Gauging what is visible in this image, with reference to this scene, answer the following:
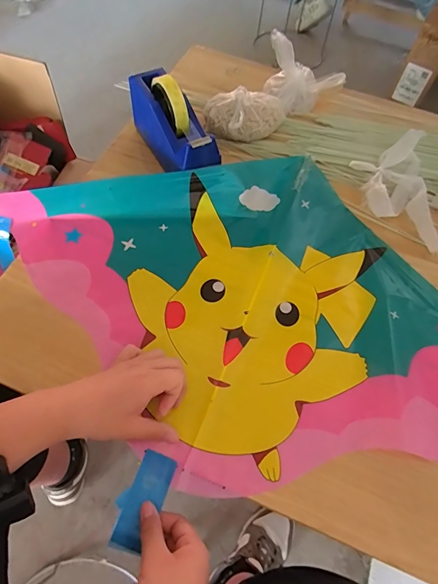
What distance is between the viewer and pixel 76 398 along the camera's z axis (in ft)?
1.218

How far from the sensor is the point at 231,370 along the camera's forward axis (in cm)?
46.4

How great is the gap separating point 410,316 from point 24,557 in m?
0.897

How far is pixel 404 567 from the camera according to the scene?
0.381 meters

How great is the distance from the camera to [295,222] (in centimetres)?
57.8

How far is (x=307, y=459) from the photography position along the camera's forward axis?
0.427 m

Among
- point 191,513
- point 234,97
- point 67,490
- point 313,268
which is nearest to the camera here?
point 313,268

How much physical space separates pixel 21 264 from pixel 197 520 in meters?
0.692

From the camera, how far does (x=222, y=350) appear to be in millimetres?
474

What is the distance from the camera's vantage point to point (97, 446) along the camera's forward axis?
0.853 m

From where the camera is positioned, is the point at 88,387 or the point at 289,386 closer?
the point at 88,387

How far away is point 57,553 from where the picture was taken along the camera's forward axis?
2.583ft

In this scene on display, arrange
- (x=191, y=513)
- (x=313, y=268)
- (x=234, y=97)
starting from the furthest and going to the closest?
1. (x=191, y=513)
2. (x=234, y=97)
3. (x=313, y=268)

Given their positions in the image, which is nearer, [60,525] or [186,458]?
[186,458]

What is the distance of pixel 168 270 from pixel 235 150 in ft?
0.916

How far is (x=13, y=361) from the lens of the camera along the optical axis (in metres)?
0.471

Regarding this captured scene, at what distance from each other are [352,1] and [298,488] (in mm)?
2402

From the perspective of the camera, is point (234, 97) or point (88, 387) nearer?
point (88, 387)

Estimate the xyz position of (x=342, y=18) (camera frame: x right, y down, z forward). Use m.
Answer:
(0.647, -1.432, 1.921)

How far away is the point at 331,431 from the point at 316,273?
223mm

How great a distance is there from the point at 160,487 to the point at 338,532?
0.651 ft

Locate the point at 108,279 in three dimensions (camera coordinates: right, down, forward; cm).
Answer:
(-15.7, -1.7, 52.0)

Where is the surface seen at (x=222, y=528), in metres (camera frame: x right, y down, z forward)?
(0.008, 0.545, 0.844)
